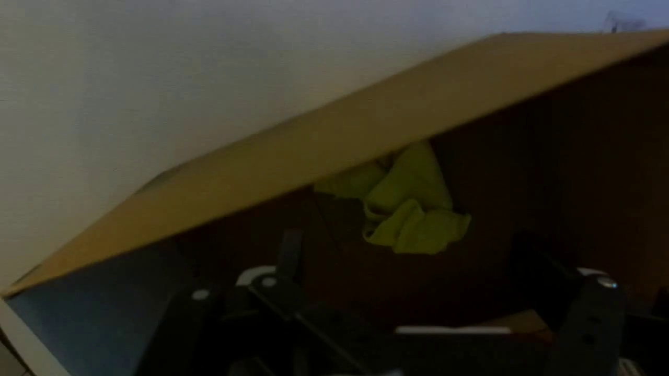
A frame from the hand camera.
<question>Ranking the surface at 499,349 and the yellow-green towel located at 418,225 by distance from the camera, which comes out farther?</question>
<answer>That would be the yellow-green towel located at 418,225.</answer>
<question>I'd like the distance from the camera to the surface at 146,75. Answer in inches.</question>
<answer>I'd estimate 18.5 in.</answer>
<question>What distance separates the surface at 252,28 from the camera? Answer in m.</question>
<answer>0.442 m.</answer>
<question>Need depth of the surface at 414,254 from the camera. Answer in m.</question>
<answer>I'd estimate 0.502 m.</answer>
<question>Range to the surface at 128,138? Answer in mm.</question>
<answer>The camera is 503 mm from the surface at 128,138.</answer>
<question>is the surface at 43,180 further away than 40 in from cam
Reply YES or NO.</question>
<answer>NO</answer>
